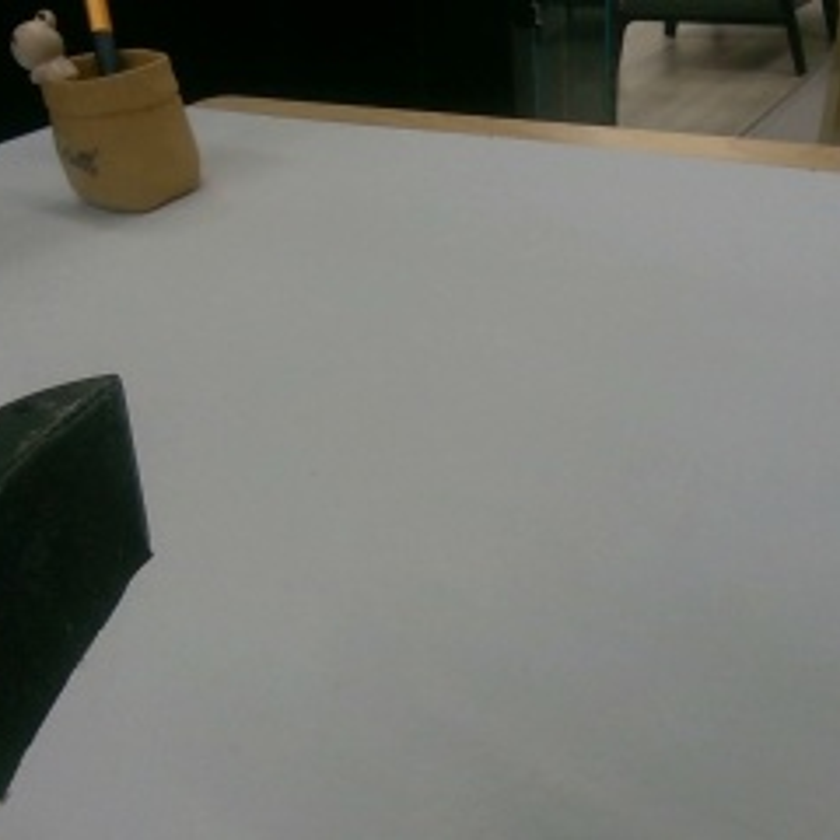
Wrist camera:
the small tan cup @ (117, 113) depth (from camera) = 422 mm
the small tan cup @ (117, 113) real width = 77 mm
